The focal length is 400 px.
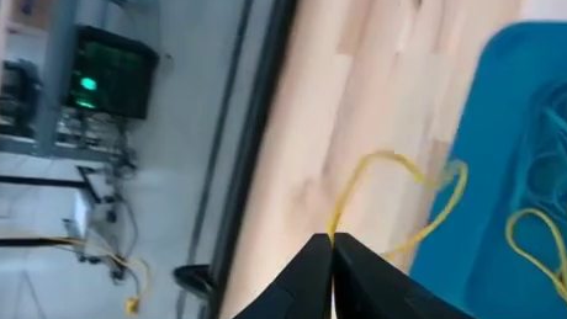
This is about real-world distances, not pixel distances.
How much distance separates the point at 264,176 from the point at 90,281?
127.29 inches

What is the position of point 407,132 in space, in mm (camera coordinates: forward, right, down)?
(313, 98, -21)

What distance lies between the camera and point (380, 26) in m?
0.345

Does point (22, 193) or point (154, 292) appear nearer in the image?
point (154, 292)

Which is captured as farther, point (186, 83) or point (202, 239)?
point (186, 83)

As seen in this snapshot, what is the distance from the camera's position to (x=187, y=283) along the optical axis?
0.463 meters

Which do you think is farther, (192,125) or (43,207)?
(43,207)

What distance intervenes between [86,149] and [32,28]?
833 mm

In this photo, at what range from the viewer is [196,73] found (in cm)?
233.6

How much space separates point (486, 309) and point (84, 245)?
3307 millimetres

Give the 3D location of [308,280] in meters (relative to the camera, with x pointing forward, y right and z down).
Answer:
(0.075, 0.005, 0.023)

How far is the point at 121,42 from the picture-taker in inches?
100.69

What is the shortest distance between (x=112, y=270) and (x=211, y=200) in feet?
4.247

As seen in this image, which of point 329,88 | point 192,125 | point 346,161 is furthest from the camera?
point 192,125

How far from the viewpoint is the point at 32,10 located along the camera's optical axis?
2.583 meters

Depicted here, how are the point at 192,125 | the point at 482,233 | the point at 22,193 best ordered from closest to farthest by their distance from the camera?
the point at 482,233 < the point at 192,125 < the point at 22,193

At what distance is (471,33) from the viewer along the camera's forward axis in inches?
11.21

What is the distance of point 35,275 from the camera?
4.176m

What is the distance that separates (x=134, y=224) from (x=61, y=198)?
3.513 ft

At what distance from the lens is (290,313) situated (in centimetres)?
6.2

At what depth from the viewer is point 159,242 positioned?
242.7 centimetres

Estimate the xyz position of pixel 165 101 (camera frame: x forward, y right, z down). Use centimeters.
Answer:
(256.9, -74.1, -36.2)

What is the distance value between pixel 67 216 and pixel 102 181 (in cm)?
56.0
